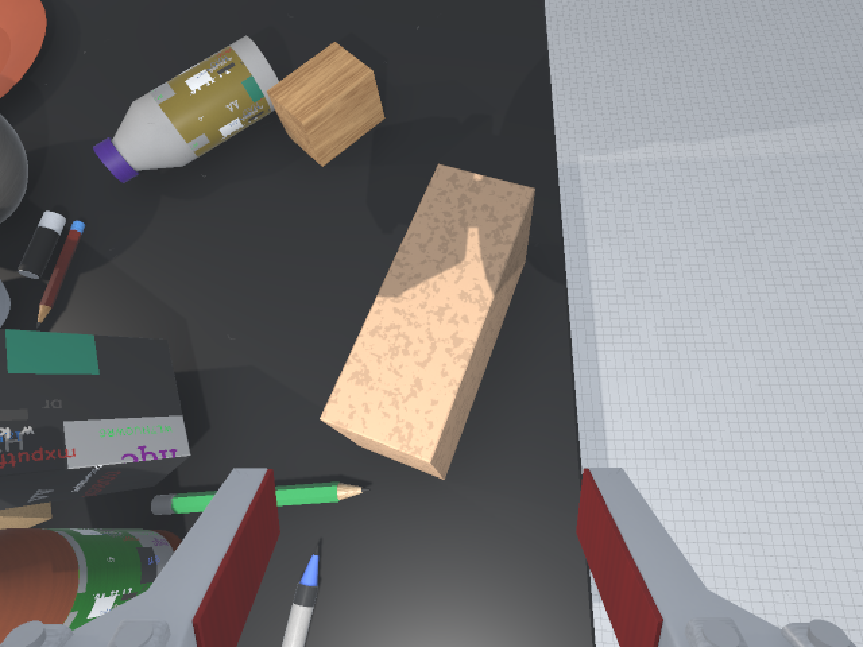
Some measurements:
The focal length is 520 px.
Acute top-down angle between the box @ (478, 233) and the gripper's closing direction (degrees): 68°
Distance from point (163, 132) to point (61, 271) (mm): 125 millimetres
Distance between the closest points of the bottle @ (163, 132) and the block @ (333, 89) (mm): 14 millimetres
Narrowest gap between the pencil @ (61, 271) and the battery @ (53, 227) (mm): 8 millimetres
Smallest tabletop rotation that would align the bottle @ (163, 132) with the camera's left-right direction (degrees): 36°
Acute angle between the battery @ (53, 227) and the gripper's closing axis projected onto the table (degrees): 83°
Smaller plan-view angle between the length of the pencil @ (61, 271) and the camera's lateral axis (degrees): 85°
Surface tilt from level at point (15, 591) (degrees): 69°
